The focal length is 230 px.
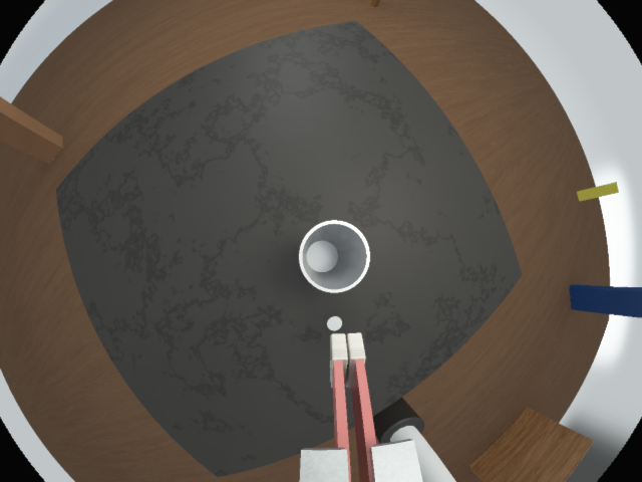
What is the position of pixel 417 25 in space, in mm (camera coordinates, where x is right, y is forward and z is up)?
(824, 1189, 1832)

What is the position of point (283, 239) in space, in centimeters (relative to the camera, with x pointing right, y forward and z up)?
(-5.1, 30.4, 0.2)

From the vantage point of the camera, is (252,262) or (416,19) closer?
(252,262)

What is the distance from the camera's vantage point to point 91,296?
0.249m

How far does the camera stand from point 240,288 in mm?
291

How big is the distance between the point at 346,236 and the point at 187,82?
15.70 inches

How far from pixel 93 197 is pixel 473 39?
304.0cm

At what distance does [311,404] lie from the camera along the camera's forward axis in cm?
29.1

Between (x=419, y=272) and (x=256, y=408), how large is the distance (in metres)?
0.335

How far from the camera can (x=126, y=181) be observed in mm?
273

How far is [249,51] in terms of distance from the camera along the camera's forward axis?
31.6 centimetres

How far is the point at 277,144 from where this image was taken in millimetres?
311

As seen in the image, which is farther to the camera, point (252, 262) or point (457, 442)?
point (457, 442)

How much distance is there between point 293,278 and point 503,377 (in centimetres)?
183.0

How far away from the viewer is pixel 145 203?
0.910 ft

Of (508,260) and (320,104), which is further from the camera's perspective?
(508,260)

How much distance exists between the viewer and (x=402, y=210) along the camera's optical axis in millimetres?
330
